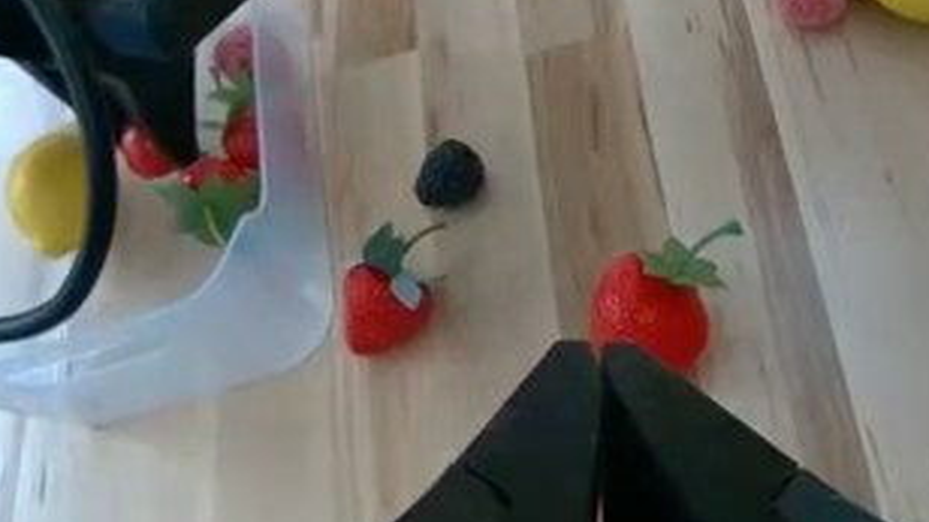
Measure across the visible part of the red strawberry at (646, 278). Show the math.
Real size ~ 2.9 cm
Edge pixels: (609, 268), (702, 295)
Size in pixels = sqrt((702 - 609)**2 + (295 - 268)**2) = 97 px
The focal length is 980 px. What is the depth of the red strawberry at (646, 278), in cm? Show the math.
Distance = focal length * real size / size in pixels = 980 * 2.9 / 97 = 29.3 cm
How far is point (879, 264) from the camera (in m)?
0.31
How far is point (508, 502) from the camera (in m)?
0.07
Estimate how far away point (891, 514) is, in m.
0.28
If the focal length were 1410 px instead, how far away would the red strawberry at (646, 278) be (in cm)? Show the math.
Distance = focal length * real size / size in pixels = 1410 * 2.9 / 97 = 42.2 cm
